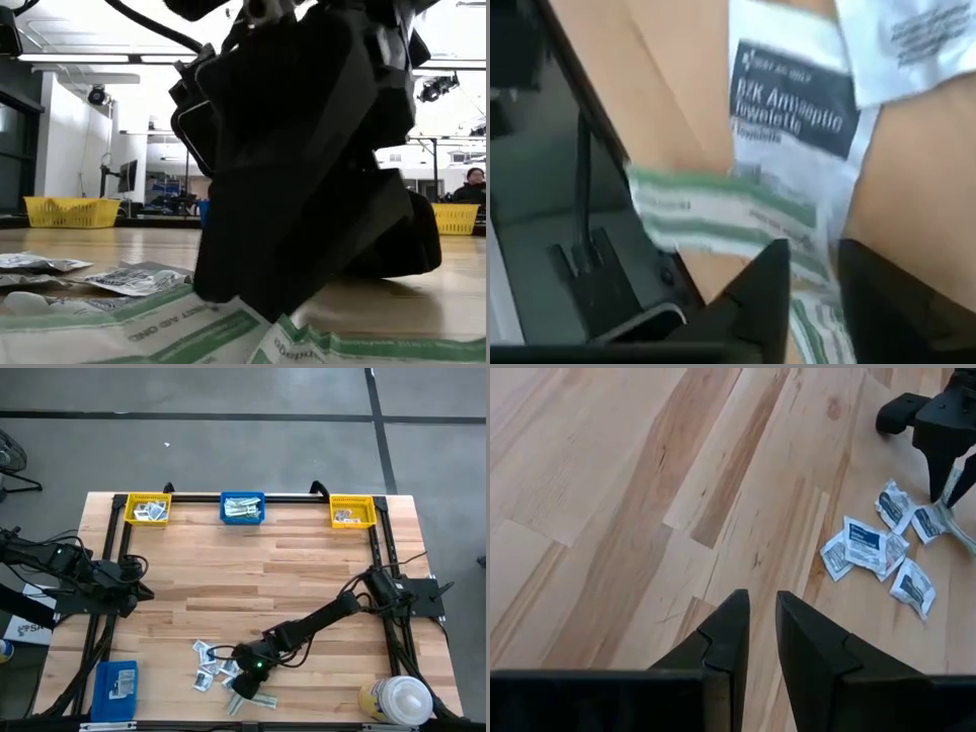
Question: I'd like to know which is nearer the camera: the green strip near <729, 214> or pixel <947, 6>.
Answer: pixel <947, 6>

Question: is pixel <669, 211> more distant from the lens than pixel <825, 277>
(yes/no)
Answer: yes

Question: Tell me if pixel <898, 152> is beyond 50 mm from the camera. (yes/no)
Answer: yes

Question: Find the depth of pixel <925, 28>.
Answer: ~70 mm

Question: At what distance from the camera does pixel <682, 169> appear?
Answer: ~148 mm

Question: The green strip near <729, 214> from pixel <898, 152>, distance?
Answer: ~63 mm

